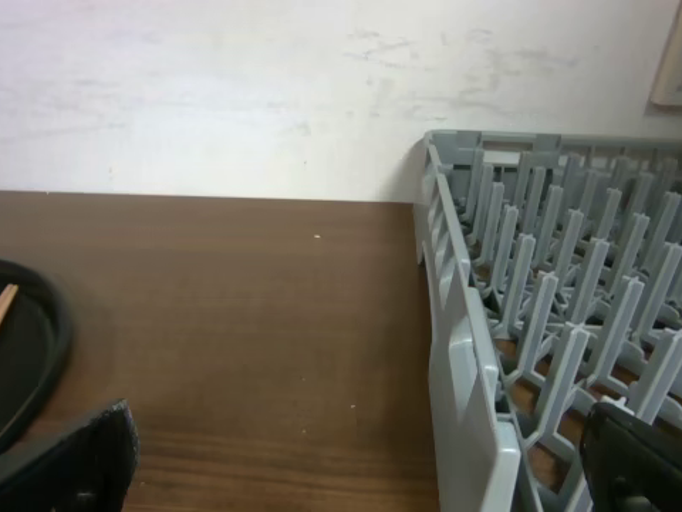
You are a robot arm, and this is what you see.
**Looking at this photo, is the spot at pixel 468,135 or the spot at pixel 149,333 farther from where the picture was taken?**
Seen from the camera, of the spot at pixel 468,135 and the spot at pixel 149,333 the further one is the spot at pixel 468,135.

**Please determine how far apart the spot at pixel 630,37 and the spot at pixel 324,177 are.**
The vector from the spot at pixel 630,37 to the spot at pixel 324,177 has a length of 15.3 inches.

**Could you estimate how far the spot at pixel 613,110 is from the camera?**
The spot at pixel 613,110 sits 21.3 inches from the camera.

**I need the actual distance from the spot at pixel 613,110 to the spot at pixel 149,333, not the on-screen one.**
Measured point to point, the spot at pixel 613,110 and the spot at pixel 149,333 are 22.2 inches apart.

